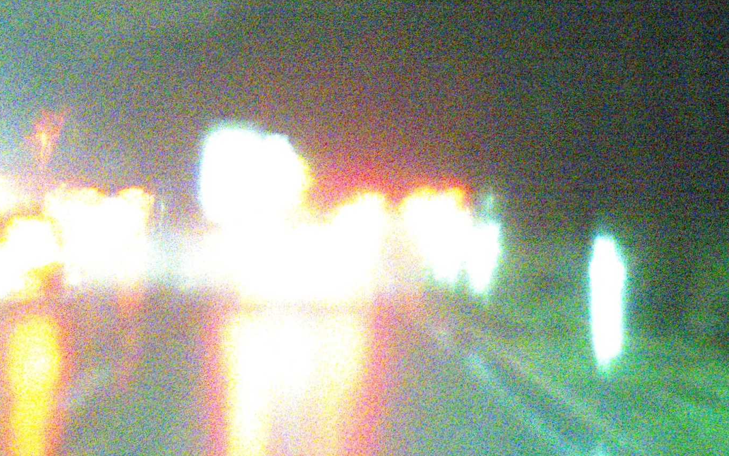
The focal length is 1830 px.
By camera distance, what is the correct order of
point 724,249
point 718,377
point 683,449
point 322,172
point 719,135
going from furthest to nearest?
point 322,172
point 719,135
point 724,249
point 718,377
point 683,449

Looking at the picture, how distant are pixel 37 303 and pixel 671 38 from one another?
15.6 metres

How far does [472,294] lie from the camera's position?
94.9 ft

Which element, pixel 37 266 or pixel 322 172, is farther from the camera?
pixel 322 172

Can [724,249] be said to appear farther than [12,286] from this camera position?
Yes

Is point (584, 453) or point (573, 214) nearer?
point (584, 453)

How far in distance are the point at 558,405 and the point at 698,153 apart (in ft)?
63.0

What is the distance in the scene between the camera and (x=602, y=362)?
16.5 meters

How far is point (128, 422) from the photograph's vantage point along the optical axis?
1262 cm

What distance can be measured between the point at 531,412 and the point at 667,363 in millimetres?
3274

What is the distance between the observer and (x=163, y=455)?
10.9 metres

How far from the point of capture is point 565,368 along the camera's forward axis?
16.3 m

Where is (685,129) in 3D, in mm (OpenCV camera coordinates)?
(5996, -1825, 34228)

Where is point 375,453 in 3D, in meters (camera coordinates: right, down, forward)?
(0.07, 1.38, 11.31)

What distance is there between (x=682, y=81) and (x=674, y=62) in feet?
2.79

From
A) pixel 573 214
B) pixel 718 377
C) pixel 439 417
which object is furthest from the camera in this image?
pixel 573 214

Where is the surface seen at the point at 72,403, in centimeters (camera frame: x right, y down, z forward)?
(-216, 129, 1354)

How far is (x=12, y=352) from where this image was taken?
74.6ft

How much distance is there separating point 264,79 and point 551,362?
58718 mm

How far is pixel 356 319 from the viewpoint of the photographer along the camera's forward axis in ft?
78.0

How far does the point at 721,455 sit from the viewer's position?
10.9m

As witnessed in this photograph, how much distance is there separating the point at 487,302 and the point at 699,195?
22.7 feet

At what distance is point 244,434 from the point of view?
39.4 feet
